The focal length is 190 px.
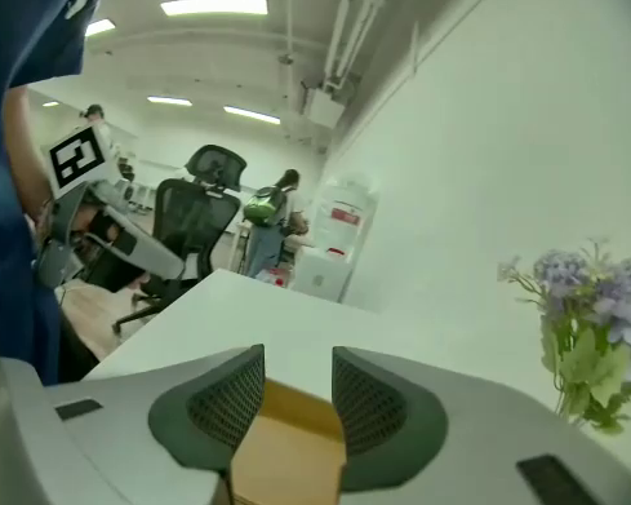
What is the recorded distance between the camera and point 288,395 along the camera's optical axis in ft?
0.56

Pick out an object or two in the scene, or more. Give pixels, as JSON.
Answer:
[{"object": "container", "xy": [290, 453]}]

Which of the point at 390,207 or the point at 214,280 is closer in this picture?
the point at 214,280

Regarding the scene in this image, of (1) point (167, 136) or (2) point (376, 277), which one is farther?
(1) point (167, 136)

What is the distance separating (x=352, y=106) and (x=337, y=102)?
0.892ft

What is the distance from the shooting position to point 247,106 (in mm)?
3534

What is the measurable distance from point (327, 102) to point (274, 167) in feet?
6.38

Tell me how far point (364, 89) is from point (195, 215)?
3029 millimetres

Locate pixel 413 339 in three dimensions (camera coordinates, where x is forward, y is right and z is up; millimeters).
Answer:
(510, 285, -246)

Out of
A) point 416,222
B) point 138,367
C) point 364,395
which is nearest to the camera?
point 364,395

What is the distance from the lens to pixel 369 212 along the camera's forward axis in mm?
1133

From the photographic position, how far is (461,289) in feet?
1.36

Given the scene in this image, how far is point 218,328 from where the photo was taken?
12.53 inches

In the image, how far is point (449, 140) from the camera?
573 mm

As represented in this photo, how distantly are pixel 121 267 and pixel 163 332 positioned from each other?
15.2 centimetres

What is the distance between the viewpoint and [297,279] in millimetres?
1094

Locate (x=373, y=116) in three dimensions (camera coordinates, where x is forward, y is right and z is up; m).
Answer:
(1.643, 0.586, 1.304)

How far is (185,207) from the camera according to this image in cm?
83.0
